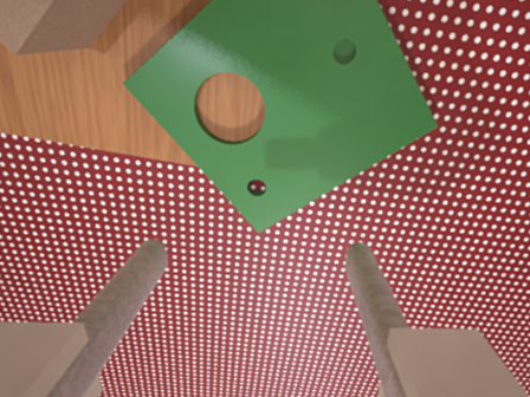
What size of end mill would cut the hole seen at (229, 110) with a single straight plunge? 5.2 centimetres
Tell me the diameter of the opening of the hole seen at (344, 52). 1.5 centimetres
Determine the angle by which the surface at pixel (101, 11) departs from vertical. 0°
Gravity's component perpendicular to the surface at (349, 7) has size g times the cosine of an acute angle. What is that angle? 0°
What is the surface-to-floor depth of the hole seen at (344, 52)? 0.4 centimetres
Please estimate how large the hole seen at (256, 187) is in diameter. 1.6 centimetres
